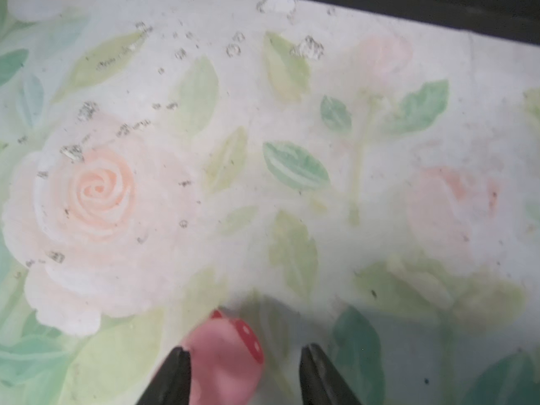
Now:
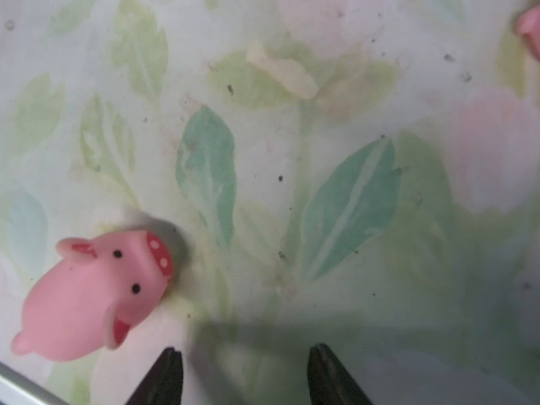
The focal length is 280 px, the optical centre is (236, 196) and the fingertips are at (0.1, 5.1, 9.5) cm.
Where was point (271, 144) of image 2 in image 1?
[415, 347]
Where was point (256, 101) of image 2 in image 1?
[398, 306]
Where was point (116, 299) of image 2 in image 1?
out of view
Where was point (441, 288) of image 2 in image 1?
out of view
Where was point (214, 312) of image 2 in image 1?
out of view
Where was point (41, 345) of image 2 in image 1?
out of view
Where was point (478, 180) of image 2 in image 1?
out of view
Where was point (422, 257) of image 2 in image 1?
out of view
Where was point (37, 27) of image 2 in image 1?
[206, 227]
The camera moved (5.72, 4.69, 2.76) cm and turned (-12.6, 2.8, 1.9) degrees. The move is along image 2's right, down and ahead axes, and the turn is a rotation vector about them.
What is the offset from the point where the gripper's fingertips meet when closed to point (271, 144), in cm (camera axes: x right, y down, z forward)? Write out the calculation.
In image 1: (415, 347)
Lens distortion: small, but non-square pixels can throw off triangulation
Estimated depth ≈ 10.2 cm
Right of the camera = (x - centre x) * depth / focal length = (271 - 236) * 10.2 / 280 = 1.3 cm
Down from the camera = (y - centre y) * depth / focal length = (144 - 196) * 10.2 / 280 = -1.9 cm
From the fingertips = (right, down, depth) - fingertips = (1.3, -1.9, 10.2) - (0.1, 5.1, 9.5) = (1.2, -7.0, 0.7) cm
Would the fingertips close on that exact spot? no
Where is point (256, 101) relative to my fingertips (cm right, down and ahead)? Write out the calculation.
In image 1: (398, 306)
Lens distortion: small, but non-square pixels can throw off triangulation
Estimated depth ≈ 10.2 cm
Right of the camera ≈ 0.7 cm
Down from the camera ≈ -3.2 cm
From the fingertips = (right, down, depth) - fingertips = (0.7, -3.2, 10.2) - (0.1, 5.1, 9.5) = (0.6, -8.3, 0.7) cm
Would the fingertips close on that exact spot? no
